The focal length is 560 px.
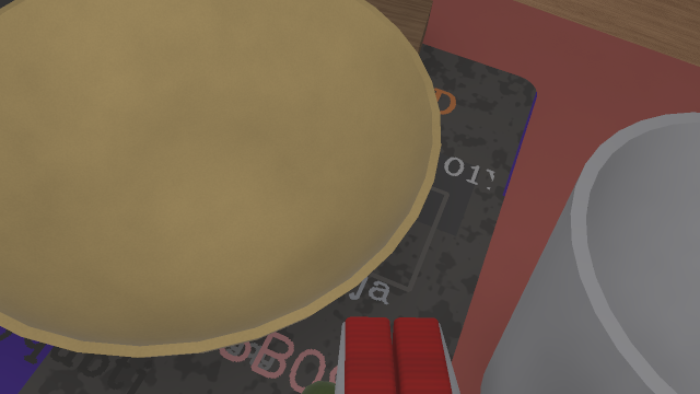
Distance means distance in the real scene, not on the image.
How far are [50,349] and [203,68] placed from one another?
13.5cm

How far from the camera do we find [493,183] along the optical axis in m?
0.248

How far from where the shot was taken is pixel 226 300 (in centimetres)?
19.6

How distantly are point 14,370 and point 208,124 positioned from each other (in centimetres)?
12.1

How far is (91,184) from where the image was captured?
226 millimetres

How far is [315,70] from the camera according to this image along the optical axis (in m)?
0.252

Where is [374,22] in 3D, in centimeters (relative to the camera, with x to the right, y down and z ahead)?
(1.0, -7.2, 23.0)

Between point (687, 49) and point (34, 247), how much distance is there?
148.0 cm

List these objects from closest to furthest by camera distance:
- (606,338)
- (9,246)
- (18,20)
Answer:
1. (606,338)
2. (9,246)
3. (18,20)

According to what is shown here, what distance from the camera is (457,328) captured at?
0.684ft

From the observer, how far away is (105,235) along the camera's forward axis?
214 millimetres

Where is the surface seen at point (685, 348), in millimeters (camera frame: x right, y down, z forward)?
(102, 46, 170)

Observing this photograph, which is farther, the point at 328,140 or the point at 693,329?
the point at 328,140

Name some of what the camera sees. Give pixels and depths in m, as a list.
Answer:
- bowl [201, 166]: 0.236 m
- cup [630, 273]: 0.170 m

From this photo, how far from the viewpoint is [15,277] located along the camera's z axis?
178 mm

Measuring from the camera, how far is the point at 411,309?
0.694ft

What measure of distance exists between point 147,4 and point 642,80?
0.818ft
